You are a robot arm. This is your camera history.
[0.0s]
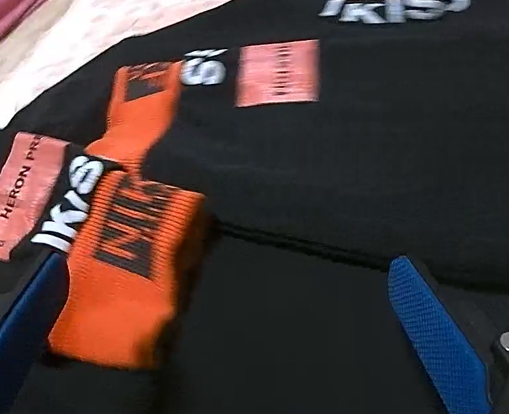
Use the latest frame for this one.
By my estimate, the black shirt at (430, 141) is 7 inches from the camera.
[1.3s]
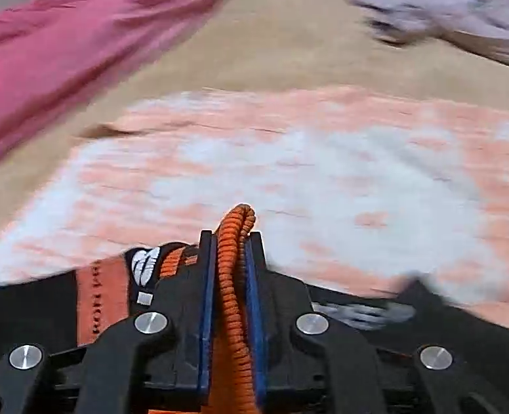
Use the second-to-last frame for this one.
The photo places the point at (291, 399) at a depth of 5 inches.
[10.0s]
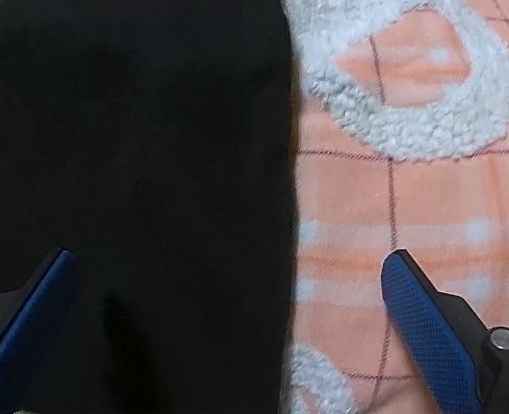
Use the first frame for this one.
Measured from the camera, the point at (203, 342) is 6 inches away.
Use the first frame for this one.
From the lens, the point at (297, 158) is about 7 inches away.
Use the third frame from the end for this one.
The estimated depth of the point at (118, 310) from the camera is 6 inches.
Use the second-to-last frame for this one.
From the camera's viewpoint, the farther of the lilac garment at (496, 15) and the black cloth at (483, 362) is the lilac garment.
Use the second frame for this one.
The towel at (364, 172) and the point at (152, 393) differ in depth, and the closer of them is the point at (152, 393).
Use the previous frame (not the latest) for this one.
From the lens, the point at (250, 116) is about 22 inches away.
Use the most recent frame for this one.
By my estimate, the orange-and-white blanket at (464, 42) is 6 inches from the camera.
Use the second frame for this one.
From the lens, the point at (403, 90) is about 22 inches away.
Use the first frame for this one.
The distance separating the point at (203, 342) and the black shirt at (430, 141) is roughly 5 inches.
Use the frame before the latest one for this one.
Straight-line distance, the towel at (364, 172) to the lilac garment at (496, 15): 23 inches.
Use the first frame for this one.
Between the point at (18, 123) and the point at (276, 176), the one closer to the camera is the point at (276, 176).
